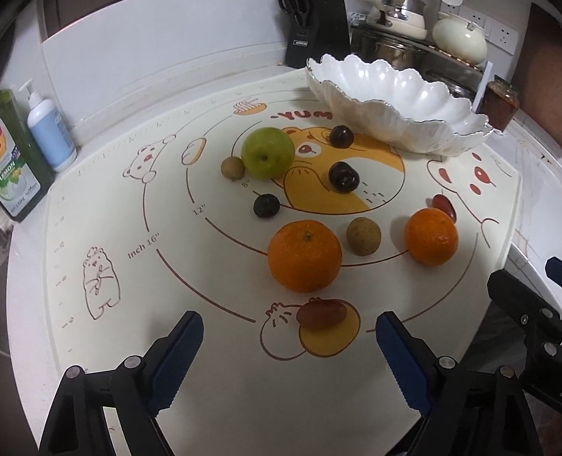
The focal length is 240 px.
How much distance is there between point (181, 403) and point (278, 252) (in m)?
0.117

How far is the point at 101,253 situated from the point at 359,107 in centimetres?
29.2

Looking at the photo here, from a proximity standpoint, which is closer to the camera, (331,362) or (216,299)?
(331,362)

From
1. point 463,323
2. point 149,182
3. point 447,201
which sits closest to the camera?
point 463,323

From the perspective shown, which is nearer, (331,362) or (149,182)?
(331,362)

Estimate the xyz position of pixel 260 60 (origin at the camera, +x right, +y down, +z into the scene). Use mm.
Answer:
(-53, -408, 474)

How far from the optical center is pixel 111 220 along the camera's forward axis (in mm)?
202

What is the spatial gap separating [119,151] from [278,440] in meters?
0.383

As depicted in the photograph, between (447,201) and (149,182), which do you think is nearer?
(447,201)

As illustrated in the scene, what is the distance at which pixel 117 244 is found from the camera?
18.4 cm

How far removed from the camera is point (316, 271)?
0.440ft

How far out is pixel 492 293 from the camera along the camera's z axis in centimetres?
9.3

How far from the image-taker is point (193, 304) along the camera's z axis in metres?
0.152

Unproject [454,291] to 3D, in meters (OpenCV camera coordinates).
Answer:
(0.141, 0.049, 0.152)

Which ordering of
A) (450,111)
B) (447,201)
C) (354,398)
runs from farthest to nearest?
(450,111)
(447,201)
(354,398)

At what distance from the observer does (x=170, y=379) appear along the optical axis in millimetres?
69

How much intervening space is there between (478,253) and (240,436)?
0.825 ft

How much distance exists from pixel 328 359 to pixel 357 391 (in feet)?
0.095

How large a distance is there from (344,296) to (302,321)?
0.037 meters

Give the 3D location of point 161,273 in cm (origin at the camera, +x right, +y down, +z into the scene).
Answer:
(-9.3, 3.3, 16.7)

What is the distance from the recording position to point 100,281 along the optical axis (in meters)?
0.160

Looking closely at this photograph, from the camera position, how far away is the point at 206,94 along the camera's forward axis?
38.4cm

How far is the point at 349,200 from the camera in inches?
8.26
